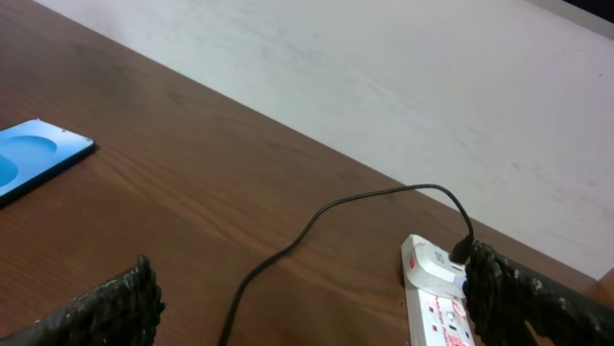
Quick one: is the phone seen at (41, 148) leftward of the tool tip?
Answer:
Yes
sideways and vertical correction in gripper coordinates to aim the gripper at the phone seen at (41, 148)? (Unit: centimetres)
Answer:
26.8 centimetres left, 3.8 centimetres down
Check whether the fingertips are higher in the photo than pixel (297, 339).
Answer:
Yes
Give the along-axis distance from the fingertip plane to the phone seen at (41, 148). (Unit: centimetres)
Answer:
22.0 centimetres
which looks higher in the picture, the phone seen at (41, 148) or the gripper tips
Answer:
The phone seen at (41, 148)
